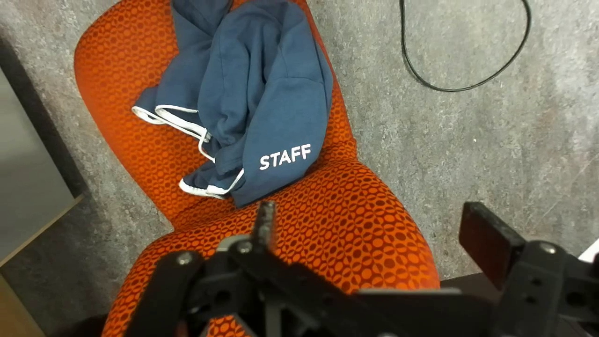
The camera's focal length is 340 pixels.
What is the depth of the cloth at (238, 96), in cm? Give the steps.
Physical span ≈ 32.7 cm
Opposite edges: (163, 76), (327, 121)
Span in the image = √((327 - 163)² + (121 - 76)²) = 170 px
Distance from the camera = focal length · physical span / span in the image = 340 · 32.7 / 170 = 65.4 cm
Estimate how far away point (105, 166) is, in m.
1.284
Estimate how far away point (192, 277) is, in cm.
10.0
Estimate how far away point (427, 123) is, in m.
1.241
